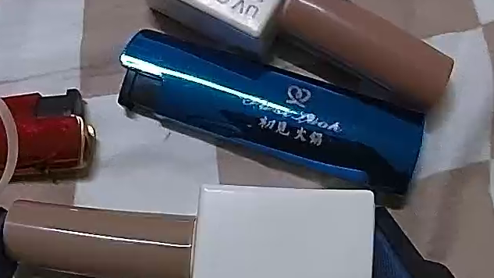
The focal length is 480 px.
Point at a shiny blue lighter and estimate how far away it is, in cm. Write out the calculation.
Position in the image: (211, 91)
Endpoints: (121, 62), (416, 159)
Apparent size = sqrt((416 - 121)**2 + (159 - 62)**2) = 311 px
True size ~ 7.9 cm
Depth = focal length * true size / apparent size = 480 * 7.9 / 311 = 12.2 cm
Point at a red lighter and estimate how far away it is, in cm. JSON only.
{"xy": [55, 133], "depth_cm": 12.2}
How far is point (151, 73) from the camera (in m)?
0.123
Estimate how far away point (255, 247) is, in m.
0.096
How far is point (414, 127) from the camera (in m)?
0.109
